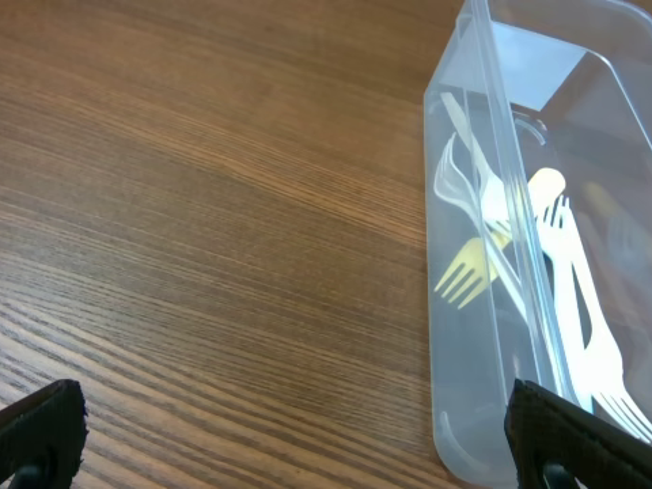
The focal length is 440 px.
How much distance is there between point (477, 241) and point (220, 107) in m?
0.198

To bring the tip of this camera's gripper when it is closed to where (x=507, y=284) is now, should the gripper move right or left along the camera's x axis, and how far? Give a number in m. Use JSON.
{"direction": "right", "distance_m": 0.074}

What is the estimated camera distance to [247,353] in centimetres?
21.1

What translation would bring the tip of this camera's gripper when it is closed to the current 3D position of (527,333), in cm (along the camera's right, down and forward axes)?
(7.2, -0.5, 5.1)

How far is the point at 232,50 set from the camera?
1.129ft

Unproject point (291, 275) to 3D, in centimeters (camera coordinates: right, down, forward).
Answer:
(-1.9, 1.7, 24.2)

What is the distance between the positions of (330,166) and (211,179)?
8.1cm

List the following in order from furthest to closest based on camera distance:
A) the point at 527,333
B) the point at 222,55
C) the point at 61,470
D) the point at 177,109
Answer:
the point at 222,55 > the point at 177,109 > the point at 527,333 > the point at 61,470

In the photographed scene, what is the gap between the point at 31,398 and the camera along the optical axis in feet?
0.254

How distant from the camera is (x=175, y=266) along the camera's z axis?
0.227 metres

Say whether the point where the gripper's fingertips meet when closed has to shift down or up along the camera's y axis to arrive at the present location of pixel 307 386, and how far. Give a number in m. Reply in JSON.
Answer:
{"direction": "down", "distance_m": 0.034}

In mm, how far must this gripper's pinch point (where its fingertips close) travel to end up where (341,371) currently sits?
128

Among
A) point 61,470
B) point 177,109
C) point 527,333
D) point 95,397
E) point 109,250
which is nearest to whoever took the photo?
point 61,470

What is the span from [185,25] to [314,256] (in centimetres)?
23.4

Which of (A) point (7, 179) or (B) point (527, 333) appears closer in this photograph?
(B) point (527, 333)

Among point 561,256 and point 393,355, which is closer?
point 393,355

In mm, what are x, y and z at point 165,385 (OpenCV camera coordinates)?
(-73, 63, 193)

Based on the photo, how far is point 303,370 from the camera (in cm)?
21.4

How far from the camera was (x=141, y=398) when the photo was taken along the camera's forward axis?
0.188 metres

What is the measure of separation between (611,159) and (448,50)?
137mm

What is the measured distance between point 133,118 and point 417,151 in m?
0.198

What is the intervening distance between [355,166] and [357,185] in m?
0.017

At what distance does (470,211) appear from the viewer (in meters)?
0.218

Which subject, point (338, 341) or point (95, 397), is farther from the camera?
point (338, 341)

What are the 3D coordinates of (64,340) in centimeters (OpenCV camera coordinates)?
(-11.9, 4.4, 19.2)

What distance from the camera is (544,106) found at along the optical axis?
1.232ft

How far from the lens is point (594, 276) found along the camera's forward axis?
0.978 ft
